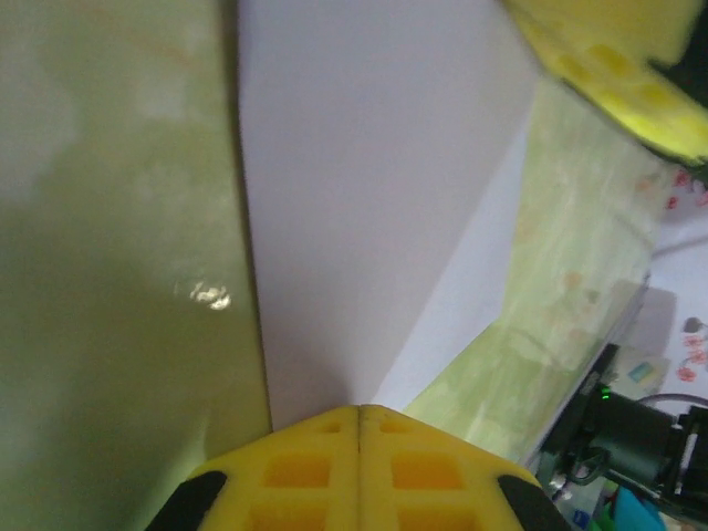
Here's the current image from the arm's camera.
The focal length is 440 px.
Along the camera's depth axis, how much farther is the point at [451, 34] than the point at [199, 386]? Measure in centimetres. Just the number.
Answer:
2.3
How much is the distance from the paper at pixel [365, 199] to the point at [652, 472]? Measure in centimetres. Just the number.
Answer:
37.4
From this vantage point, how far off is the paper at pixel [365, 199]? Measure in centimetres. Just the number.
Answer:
7.9
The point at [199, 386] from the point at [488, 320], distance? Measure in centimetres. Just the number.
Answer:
10.7
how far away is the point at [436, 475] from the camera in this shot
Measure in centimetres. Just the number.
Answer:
7.2
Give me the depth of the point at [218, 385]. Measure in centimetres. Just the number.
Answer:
6.5
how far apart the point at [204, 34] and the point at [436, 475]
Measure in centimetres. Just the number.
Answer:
7.2
